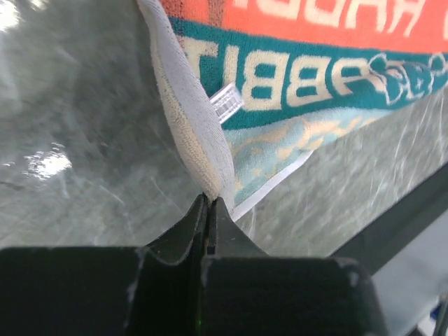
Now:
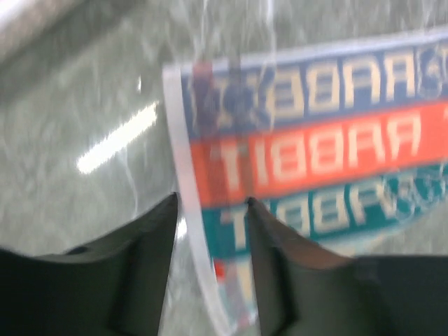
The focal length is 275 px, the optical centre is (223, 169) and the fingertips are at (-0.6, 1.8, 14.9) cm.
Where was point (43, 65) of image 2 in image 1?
out of view
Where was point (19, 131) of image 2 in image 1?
out of view
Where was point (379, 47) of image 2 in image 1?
out of view
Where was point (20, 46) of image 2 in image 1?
out of view
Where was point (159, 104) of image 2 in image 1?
out of view
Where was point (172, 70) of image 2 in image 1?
out of view
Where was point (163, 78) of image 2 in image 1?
out of view
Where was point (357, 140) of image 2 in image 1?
out of view
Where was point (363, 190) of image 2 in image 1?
[348, 65]
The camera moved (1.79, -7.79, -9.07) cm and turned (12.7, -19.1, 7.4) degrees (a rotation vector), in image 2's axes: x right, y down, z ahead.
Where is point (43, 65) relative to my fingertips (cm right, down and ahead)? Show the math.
In image 1: out of view, so can't triangulate
Estimated depth ≈ 21.3 cm
Right of the camera ≈ -14.1 cm
Down from the camera ≈ -8.2 cm
From the fingertips = (right, down, depth) - fingertips = (-14.1, -8.2, 21.3) - (-0.6, 1.8, 14.9) = (-13.5, -10.0, 6.4) cm
Between the fingers? no
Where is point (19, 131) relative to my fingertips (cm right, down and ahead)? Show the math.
In image 1: out of view, so can't triangulate
Estimated depth ≈ 21.9 cm
Right of the camera ≈ -16.4 cm
Down from the camera ≈ -3.1 cm
From the fingertips = (right, down, depth) - fingertips = (-16.4, -3.1, 21.9) - (-0.6, 1.8, 14.9) = (-15.8, -4.9, 7.0) cm
Between the fingers? no
